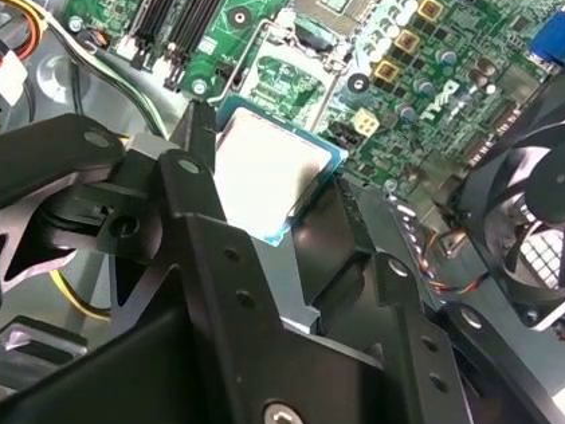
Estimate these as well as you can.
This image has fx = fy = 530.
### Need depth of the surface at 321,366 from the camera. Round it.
0.09 metres

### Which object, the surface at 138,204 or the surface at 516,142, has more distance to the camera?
the surface at 516,142

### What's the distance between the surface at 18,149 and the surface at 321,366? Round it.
0.06 metres

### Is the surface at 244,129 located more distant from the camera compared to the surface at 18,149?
yes

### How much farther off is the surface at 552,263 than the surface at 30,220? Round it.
0.13 metres

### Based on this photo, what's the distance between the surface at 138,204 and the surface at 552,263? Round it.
0.19 metres

